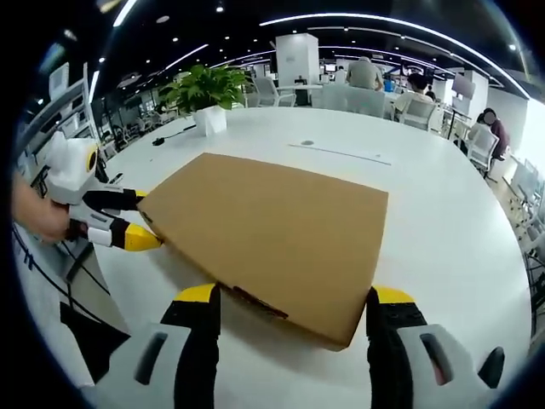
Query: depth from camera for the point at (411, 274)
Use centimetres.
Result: 18.8
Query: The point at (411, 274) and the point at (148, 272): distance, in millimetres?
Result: 394
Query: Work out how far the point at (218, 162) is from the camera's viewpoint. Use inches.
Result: 8.8
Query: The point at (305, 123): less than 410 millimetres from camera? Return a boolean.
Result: false
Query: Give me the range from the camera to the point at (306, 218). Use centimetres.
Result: 14.6
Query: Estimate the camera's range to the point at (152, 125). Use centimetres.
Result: 372.7
